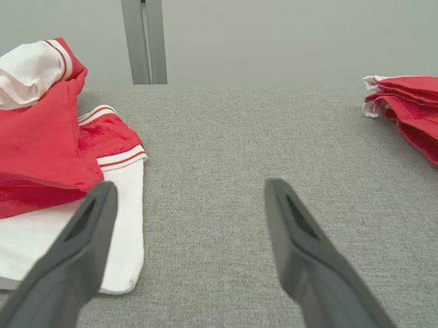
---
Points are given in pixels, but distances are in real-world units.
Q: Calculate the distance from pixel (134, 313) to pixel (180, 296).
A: approximately 2.7 centimetres
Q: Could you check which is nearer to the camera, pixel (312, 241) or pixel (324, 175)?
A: pixel (312, 241)
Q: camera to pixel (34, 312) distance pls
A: approximately 6.5 centimetres
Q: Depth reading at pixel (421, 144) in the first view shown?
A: approximately 32.0 centimetres
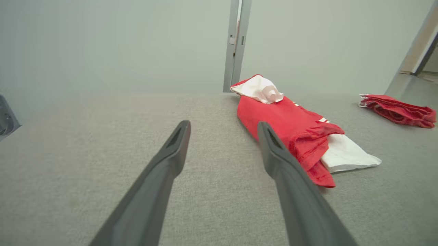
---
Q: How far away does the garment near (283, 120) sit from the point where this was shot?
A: approximately 28.1 centimetres
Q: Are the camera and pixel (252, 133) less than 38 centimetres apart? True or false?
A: true
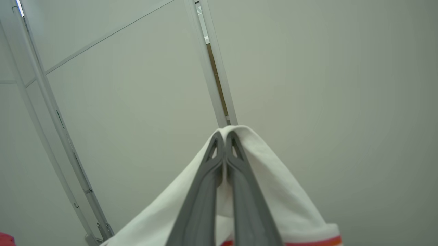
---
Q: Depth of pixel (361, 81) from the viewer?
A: approximately 42.8 centimetres
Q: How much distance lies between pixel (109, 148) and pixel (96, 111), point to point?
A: approximately 15.7 centimetres
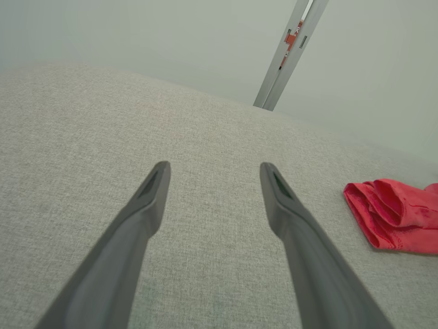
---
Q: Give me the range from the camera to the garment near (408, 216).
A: approximately 23.5 centimetres
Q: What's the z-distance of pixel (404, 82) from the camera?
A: approximately 73.6 centimetres
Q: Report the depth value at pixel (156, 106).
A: approximately 32.3 centimetres
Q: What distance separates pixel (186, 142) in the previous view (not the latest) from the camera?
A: approximately 59.6 centimetres
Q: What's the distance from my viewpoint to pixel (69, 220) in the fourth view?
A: approximately 16.7 centimetres
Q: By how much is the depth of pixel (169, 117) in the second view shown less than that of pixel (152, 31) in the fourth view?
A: 28.3 centimetres
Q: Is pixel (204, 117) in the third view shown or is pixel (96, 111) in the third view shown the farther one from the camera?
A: pixel (96, 111) in the third view shown
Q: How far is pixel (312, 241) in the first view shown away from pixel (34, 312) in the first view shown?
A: approximately 6.0 centimetres
